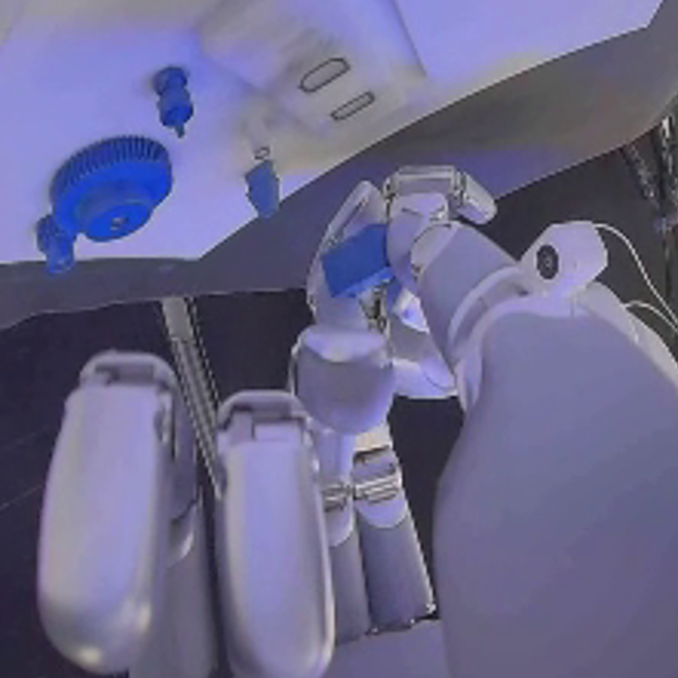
[INFO] depth at the gear @ (111, 185): 18 cm.
[INFO] point-to-point distance the surface at (314, 231)–the surface at (286, 105): 26 cm.
[INFO] line length the gear @ (111, 185) to the surface at (118, 1): 8 cm.
